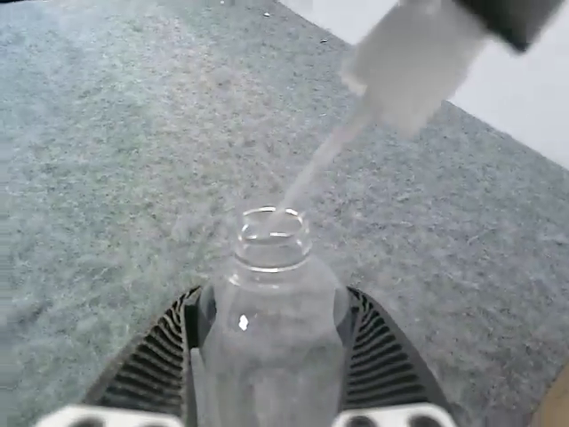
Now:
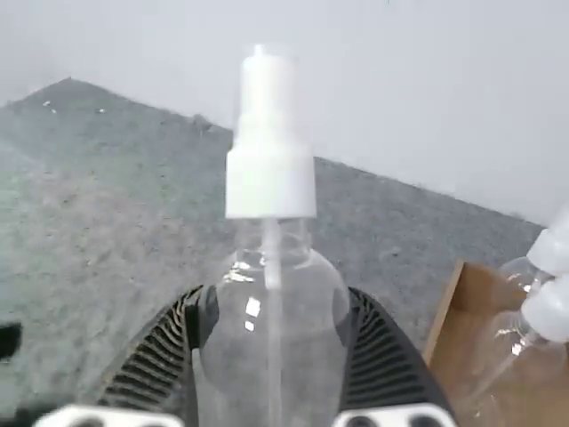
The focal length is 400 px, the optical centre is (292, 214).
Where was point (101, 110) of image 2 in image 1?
[266, 14]
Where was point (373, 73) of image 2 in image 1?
out of view
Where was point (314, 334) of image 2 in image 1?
moved
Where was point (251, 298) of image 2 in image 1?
moved
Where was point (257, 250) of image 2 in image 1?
moved
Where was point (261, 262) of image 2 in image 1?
moved
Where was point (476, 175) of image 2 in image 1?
out of view
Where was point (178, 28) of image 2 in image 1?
out of view
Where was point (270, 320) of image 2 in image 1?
moved
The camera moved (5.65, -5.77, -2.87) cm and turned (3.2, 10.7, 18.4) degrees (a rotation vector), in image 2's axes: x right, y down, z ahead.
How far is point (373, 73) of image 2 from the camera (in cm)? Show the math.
Same point in image 1: out of view, so can't triangulate
Depth by eye ≈ 48.2 cm
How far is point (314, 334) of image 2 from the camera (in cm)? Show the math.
Same point in image 1: it moved, so can't triangulate
Depth by eye ≈ 10.5 cm
